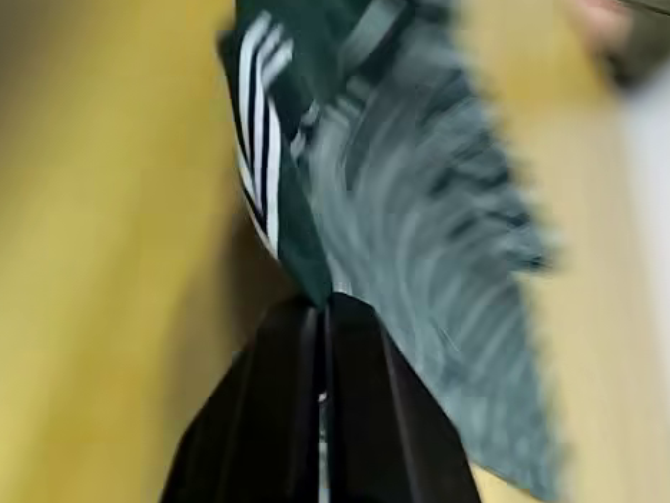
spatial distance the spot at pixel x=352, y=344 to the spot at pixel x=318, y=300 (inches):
0.6
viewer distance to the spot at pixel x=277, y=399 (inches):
2.5
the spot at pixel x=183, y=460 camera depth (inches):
2.3
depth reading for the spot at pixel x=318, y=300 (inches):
3.4
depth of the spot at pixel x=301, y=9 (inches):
6.0
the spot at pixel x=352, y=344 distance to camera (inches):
2.9
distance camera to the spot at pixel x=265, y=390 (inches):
2.5
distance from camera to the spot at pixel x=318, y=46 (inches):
6.7
